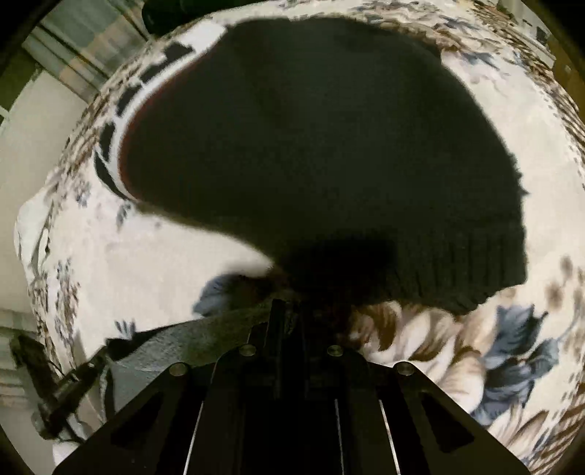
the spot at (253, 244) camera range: 15.7 cm
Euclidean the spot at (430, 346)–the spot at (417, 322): 1.9 cm
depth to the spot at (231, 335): 14.0 cm
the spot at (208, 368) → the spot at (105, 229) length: 30.2 cm
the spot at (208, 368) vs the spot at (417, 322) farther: The spot at (417, 322)
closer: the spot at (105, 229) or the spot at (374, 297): The spot at (374, 297)
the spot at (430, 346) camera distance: 10.7 cm
